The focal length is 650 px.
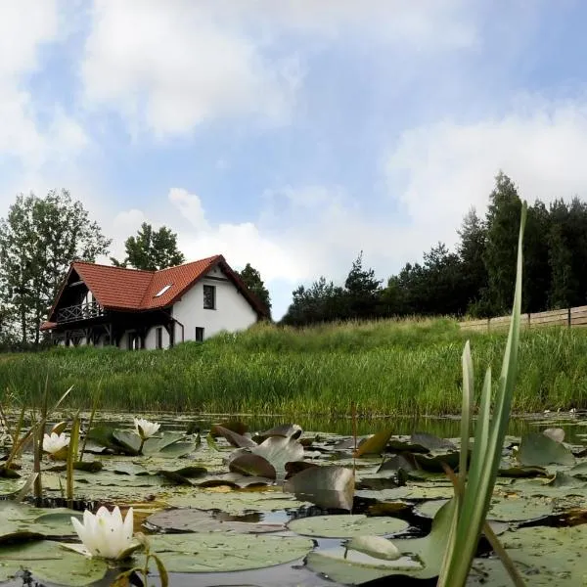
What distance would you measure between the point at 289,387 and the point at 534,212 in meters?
29.7

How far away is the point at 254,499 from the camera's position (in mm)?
1703

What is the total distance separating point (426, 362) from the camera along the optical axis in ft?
28.2

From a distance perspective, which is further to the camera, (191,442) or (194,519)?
(191,442)

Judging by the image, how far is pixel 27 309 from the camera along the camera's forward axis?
37094mm

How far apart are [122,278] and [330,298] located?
39.2 ft

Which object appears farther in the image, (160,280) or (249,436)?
(160,280)

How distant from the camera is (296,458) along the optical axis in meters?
2.24

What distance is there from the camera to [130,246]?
140 ft

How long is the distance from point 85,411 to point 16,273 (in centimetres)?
3231

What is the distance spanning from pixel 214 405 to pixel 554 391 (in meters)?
3.65

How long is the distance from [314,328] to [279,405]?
14.9m

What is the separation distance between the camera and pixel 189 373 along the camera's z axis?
9078mm

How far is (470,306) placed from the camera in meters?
32.1

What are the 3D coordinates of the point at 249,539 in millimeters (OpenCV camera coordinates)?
(-82, 461, 1210)

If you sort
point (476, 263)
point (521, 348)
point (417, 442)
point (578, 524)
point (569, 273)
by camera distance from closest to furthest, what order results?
point (578, 524) → point (417, 442) → point (521, 348) → point (569, 273) → point (476, 263)

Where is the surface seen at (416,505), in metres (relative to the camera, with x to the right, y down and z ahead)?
(0.31, 0.54, 1.64)

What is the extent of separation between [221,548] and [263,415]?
17.8 ft

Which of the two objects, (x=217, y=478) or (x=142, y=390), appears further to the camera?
(x=142, y=390)

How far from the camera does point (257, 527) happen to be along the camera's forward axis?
1.36 meters

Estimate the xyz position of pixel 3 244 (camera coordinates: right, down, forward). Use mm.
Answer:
(-16925, -2883, 37688)

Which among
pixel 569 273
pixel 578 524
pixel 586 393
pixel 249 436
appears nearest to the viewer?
pixel 578 524

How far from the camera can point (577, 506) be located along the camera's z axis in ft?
5.25
